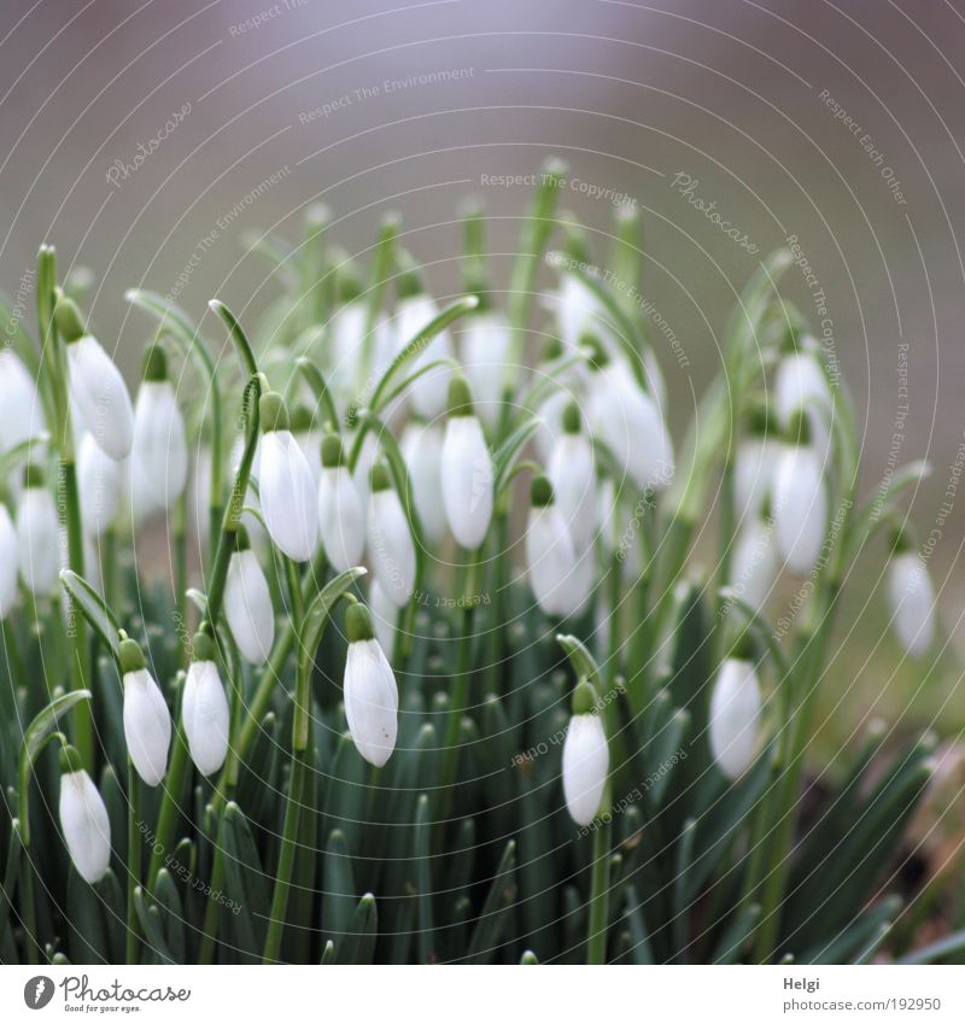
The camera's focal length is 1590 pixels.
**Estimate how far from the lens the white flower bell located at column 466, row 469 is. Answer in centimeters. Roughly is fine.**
24 cm.

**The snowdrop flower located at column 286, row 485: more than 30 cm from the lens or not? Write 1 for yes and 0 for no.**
0

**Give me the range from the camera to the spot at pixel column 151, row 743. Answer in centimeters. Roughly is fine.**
23 cm.

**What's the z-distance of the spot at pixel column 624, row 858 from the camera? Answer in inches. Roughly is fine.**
10 in.

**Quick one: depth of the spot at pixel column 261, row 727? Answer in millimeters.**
244 mm.

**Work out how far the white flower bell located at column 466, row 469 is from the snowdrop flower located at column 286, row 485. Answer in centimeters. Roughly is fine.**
3 cm.

